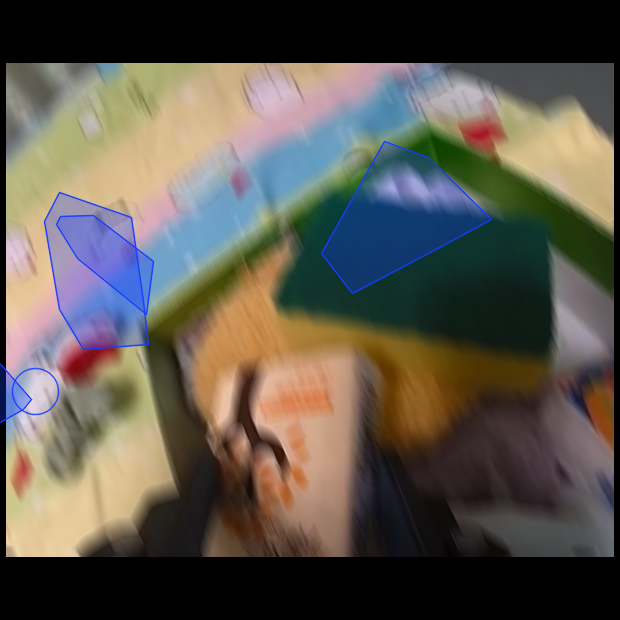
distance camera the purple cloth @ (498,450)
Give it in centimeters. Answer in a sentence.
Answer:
Seen from the camera, the purple cloth @ (498,450) lies at a depth of 12.1 cm.
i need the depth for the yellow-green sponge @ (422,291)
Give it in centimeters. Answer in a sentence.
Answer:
The z-distance from the camera to the yellow-green sponge @ (422,291) is 12.9 cm.
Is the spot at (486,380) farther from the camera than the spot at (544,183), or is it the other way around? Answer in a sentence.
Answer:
Of the two, the spot at (486,380) and the spot at (544,183), the farther is the spot at (544,183).
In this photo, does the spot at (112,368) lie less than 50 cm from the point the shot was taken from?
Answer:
yes
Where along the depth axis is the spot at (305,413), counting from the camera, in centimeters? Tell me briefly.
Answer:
The depth of the spot at (305,413) is 11.3 cm.
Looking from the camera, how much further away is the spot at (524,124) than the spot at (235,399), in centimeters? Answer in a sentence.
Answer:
Seen from the camera, the spot at (524,124) lies further off than the spot at (235,399) by about 19.4 cm.
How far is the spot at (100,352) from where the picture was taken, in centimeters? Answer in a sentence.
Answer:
Seen from the camera, the spot at (100,352) lies at a depth of 36.5 cm.
